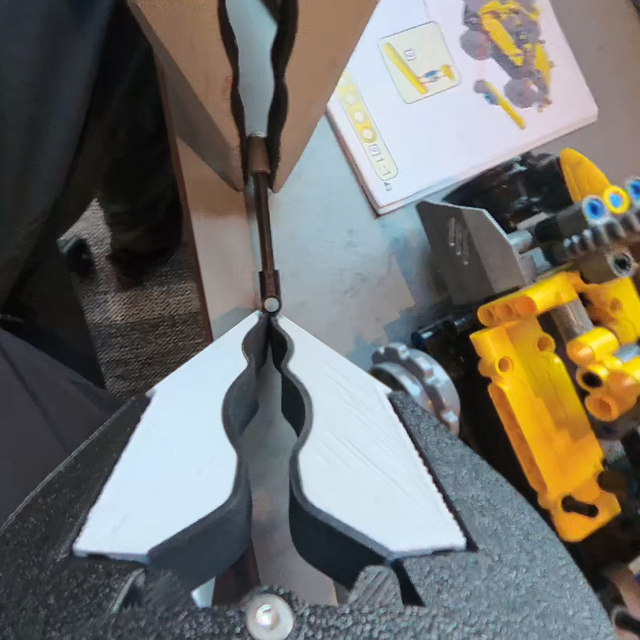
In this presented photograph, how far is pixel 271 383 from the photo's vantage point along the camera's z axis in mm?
150

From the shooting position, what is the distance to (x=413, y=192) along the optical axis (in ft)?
0.60

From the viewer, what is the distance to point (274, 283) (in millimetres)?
148

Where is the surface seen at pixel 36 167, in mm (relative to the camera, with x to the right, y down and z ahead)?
(-192, -101, 262)

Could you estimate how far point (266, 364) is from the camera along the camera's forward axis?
5.91 inches

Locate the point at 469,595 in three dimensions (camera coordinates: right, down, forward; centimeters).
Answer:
(2.1, 4.0, 5.8)

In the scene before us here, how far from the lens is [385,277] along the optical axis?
0.567ft

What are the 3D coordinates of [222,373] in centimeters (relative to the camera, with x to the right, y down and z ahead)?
(-2.6, 1.4, 10.0)

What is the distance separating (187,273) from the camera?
2.668ft

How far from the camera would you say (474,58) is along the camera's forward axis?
0.20m

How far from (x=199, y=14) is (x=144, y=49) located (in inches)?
9.54

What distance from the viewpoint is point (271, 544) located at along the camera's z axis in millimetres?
139

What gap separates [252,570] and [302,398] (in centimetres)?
8.7

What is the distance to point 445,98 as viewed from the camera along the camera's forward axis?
19.5cm
